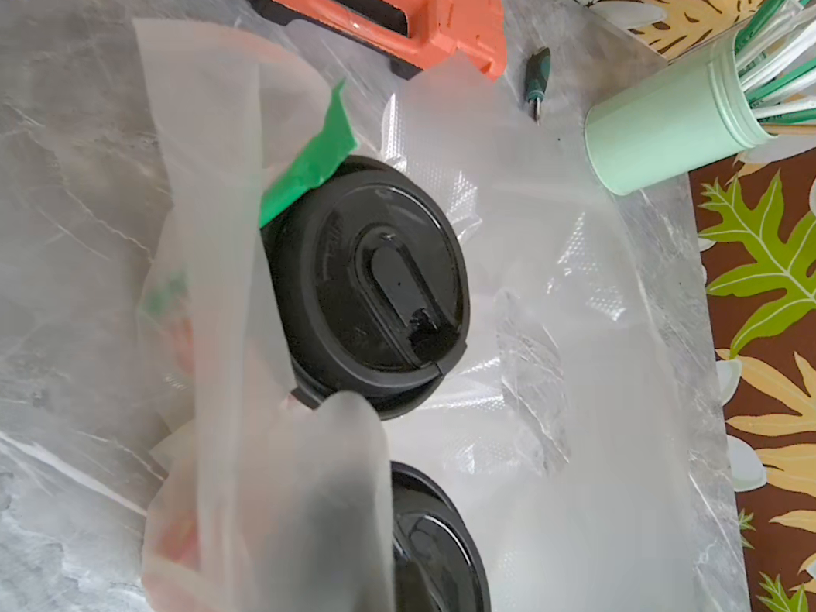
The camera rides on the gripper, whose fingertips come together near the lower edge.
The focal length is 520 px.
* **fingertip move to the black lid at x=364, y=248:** left by 0.01m, up by 0.03m and forward by 0.10m
